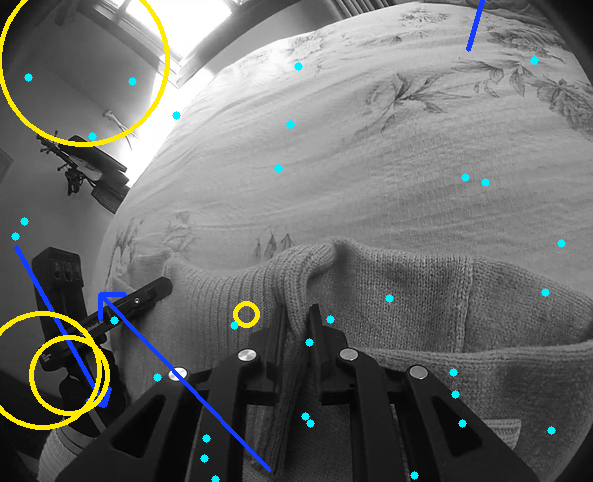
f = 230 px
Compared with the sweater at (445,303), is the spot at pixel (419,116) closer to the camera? No
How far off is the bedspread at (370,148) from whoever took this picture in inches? 6.3 inches
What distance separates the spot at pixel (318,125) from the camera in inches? 8.4 inches
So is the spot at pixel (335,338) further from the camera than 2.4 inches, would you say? Yes
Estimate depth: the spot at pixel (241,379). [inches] 2.5 inches
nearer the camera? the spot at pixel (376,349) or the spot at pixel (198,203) The spot at pixel (376,349)
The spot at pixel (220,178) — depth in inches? 10.3 inches
